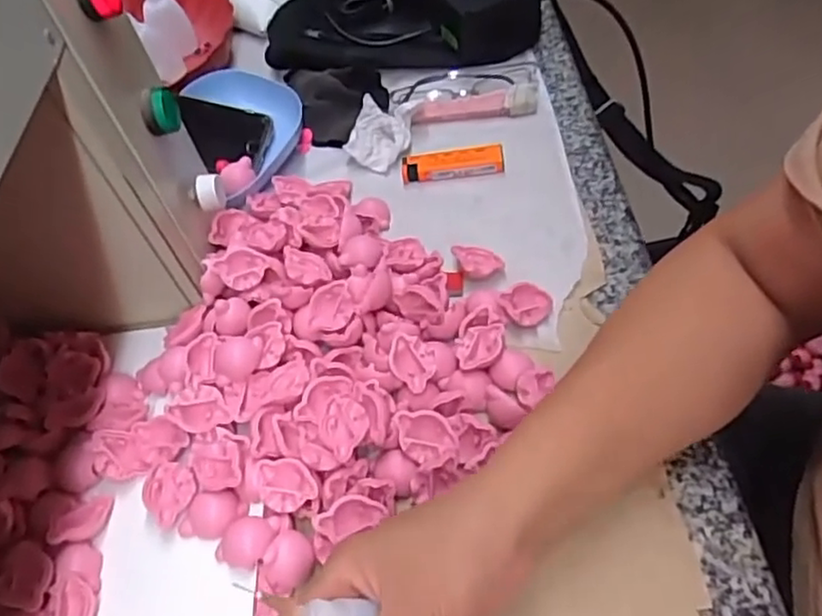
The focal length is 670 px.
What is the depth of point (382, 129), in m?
0.552
